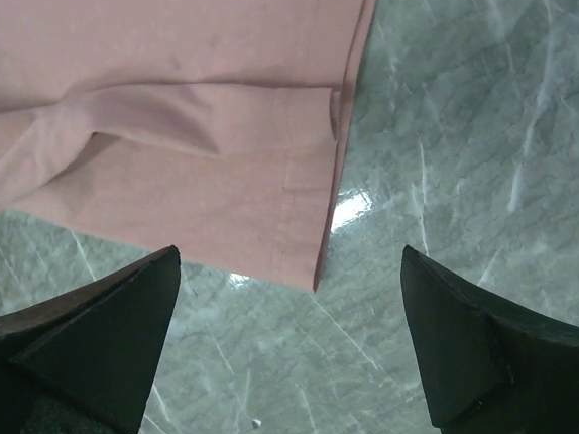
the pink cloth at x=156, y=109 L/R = left
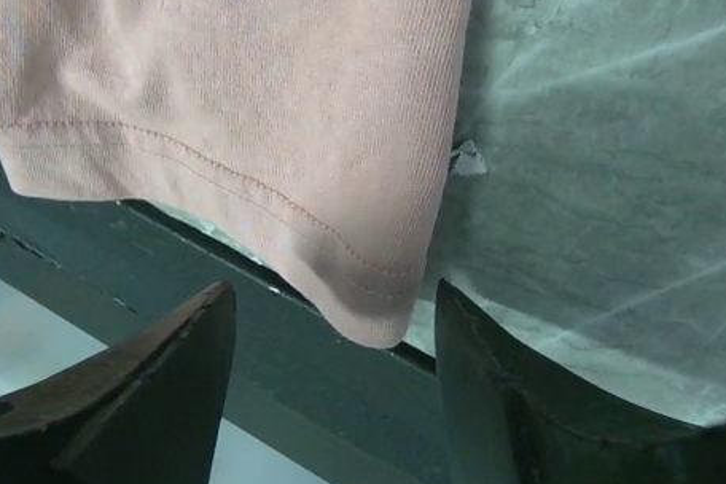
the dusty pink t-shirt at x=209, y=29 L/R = left
